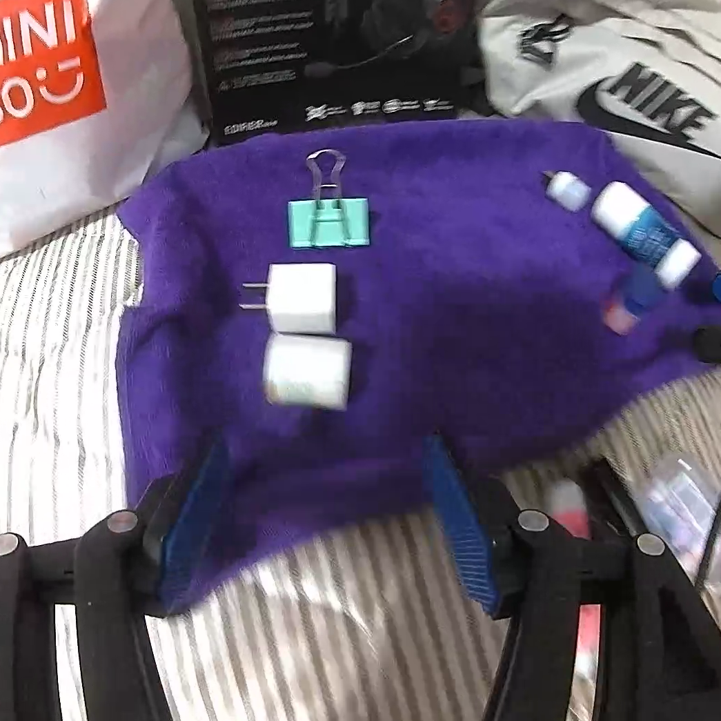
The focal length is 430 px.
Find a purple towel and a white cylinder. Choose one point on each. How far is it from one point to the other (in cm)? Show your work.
Purple towel: pixel (470, 310), depth ~ 20.8 cm
White cylinder: pixel (305, 369), depth ~ 16.2 cm
Gap in the image plane ~ 8.5 cm
Depth gap = 20.8 - 16.2 = 4.6 cm
Distance = sqrt(gap in the image plane**2 + depth gap**2) = sqrt(8.5**2 + 4.6**2) = 9.7 cm
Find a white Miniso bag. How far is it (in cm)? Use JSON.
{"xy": [17, 107], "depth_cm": 15.9}
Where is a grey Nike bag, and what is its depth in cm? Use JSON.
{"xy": [635, 52], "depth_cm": 21.3}
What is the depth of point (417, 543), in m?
0.15
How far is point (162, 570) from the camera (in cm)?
6.5
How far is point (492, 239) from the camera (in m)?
0.24
